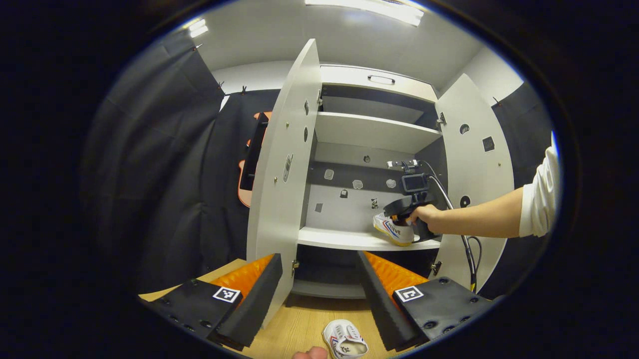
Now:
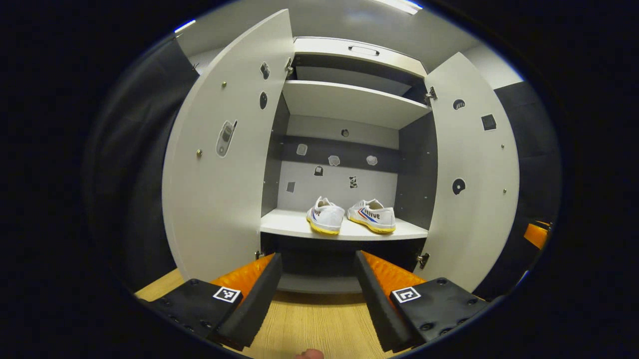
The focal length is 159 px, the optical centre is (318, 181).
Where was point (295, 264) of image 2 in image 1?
[316, 278]
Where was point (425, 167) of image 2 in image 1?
[438, 186]
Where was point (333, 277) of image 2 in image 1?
[352, 290]
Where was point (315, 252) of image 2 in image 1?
[335, 269]
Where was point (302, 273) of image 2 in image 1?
[323, 286]
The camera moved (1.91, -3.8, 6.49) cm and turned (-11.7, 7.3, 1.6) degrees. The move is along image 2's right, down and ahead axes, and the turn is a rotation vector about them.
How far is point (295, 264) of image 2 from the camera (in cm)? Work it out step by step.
Same point in image 1: (316, 278)
Lens distortion: too large to triangulate
Depth ~ 53.8 cm
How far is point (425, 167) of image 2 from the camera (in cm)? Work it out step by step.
Same point in image 1: (438, 186)
Lens distortion: too large to triangulate
Depth ~ 45.5 cm
